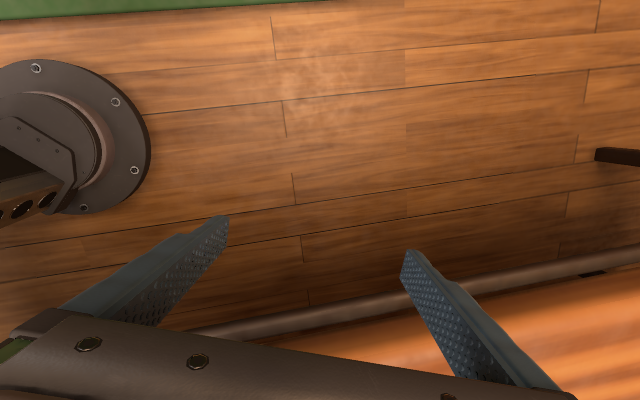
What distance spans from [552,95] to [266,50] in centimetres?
115.2

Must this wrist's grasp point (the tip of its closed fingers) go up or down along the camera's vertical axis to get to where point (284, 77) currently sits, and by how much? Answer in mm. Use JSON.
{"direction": "up", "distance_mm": 459}

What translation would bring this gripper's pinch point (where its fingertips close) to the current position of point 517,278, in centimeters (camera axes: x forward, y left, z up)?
(11.6, -22.7, -5.4)

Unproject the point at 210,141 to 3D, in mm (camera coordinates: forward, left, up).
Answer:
(998, 387, 207)

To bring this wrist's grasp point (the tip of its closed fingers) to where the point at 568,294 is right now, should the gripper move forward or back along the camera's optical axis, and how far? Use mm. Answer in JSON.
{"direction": "forward", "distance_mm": 91}

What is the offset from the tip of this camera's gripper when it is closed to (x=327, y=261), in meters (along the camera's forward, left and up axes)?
(1.000, -0.035, -0.228)

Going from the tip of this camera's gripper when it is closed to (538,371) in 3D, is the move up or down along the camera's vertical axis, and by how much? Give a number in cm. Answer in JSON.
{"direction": "down", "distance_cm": 2.4}

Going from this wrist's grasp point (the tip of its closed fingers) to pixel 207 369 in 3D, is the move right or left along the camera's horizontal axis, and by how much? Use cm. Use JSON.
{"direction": "left", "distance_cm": 2.2}

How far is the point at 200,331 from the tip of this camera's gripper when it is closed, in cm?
16.8

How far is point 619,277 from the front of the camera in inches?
12.34

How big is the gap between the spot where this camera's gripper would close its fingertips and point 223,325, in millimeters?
154

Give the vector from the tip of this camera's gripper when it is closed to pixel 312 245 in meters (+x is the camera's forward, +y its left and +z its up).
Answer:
(0.968, 0.029, -0.154)

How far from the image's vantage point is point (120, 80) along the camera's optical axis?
90.4cm

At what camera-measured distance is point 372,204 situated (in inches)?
45.84

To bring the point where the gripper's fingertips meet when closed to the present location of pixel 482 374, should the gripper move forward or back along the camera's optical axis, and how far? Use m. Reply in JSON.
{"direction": "back", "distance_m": 0.099}

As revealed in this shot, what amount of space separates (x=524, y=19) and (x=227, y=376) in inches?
57.00

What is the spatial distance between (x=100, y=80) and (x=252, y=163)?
51.0 centimetres

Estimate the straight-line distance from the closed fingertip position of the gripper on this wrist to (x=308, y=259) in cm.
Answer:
100.8

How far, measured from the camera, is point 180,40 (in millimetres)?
900

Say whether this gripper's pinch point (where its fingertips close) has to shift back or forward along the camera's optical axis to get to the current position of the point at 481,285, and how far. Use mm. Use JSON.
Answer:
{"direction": "forward", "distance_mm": 110}
